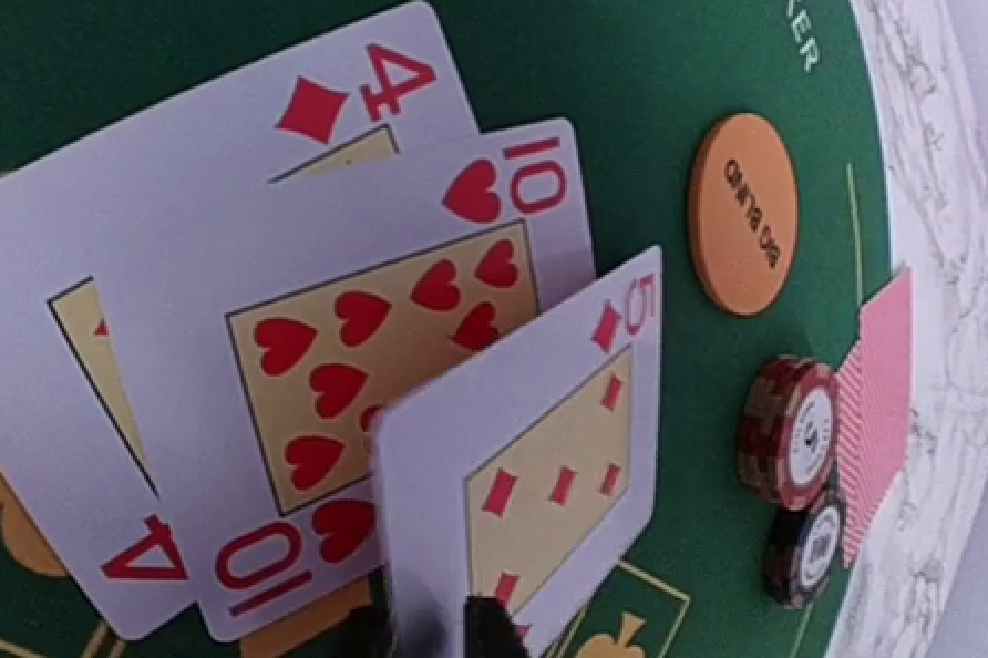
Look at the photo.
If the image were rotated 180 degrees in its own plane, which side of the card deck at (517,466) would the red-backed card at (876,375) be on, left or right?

left

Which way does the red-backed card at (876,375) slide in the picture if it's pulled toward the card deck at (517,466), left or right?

left

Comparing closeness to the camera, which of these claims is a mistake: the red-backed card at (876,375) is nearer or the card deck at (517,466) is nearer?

the red-backed card is nearer

